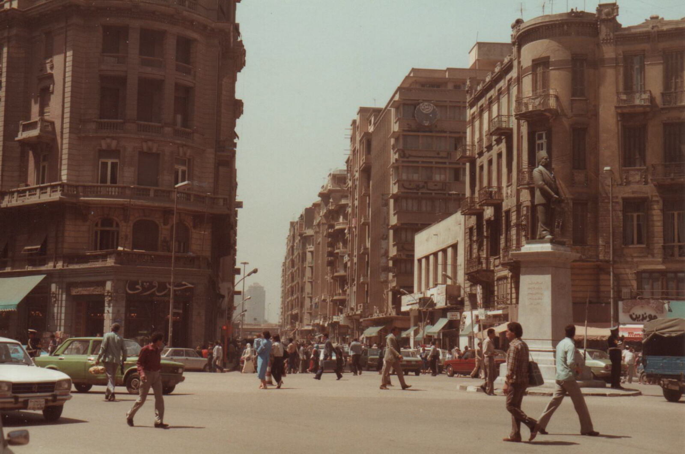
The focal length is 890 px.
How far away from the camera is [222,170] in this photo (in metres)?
58.5

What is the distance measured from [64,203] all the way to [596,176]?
28969 millimetres

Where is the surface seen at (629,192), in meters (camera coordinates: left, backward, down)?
(-15.42, -47.91, -1.84)

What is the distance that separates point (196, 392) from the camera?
26.0m

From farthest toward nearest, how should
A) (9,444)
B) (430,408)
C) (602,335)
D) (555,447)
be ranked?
(602,335) > (430,408) > (555,447) > (9,444)

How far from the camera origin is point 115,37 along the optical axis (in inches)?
1976

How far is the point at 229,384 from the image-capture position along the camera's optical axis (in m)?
30.9

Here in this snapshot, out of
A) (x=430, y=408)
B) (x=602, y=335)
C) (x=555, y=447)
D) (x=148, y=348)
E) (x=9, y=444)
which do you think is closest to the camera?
(x=9, y=444)

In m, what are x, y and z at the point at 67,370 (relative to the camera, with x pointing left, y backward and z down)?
(7.44, -24.03, 3.87)

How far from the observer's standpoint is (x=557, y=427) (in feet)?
50.9

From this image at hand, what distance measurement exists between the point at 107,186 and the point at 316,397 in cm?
2865

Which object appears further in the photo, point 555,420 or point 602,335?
point 602,335

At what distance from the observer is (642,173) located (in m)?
47.8

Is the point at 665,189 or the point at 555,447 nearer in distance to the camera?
the point at 555,447

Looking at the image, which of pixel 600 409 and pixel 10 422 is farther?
pixel 600 409

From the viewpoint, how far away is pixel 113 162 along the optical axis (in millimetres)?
49375

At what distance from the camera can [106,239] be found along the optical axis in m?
49.4

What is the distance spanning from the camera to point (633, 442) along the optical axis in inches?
527

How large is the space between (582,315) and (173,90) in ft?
84.3

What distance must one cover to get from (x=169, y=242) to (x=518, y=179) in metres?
20.2

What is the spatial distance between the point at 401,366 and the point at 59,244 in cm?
1998

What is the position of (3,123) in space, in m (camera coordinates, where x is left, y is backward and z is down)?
(19.75, -51.91, -6.06)

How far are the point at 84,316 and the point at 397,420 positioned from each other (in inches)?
1403
